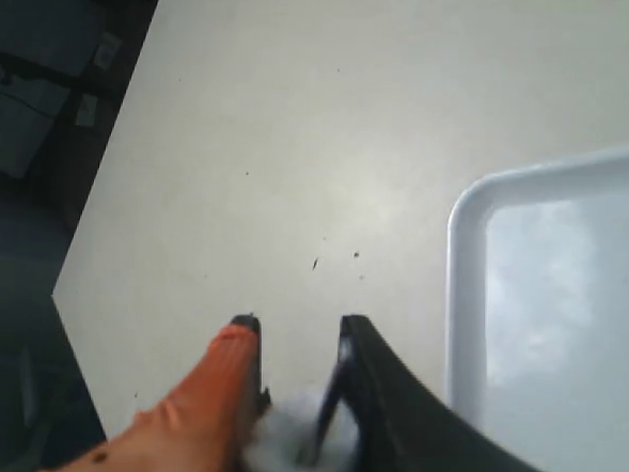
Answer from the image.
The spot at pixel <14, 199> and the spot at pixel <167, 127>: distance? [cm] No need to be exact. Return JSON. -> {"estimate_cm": 130}
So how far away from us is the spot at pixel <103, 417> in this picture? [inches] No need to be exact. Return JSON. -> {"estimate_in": 24}
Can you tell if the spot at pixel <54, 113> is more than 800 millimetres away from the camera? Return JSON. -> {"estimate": true}
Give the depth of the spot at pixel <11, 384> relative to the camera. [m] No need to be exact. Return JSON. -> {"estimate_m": 1.25}
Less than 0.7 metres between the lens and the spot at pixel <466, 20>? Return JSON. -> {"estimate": true}
